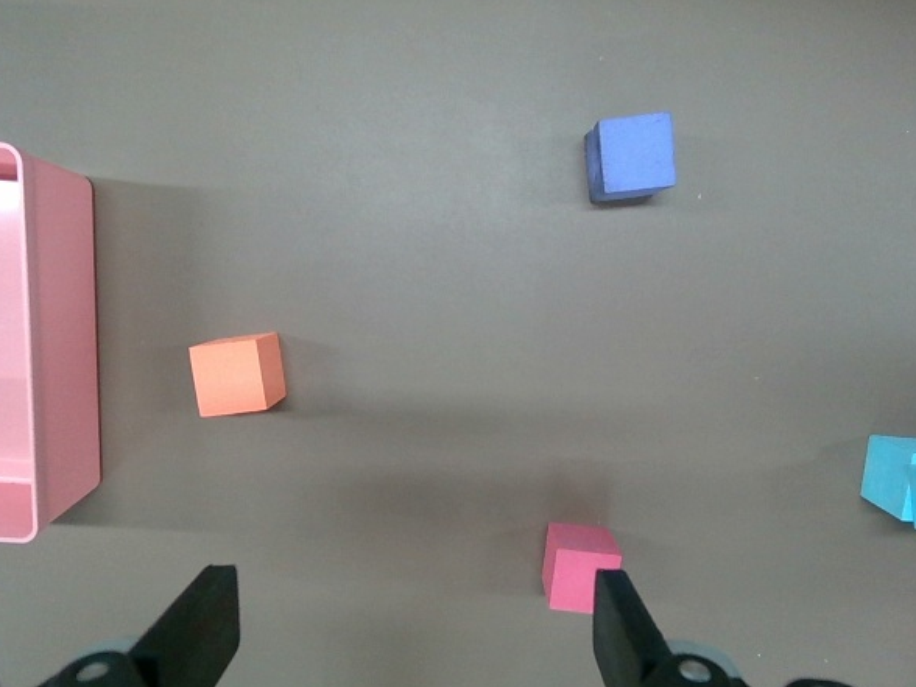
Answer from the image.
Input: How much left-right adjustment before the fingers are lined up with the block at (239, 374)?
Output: Seen from the wrist camera, the block at (239, 374) is offset from the fingertips by 7.0 in left.
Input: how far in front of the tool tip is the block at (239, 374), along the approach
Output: In the gripper's forward direction, the gap from the tips to the block at (239, 374) measures 14.0 in.
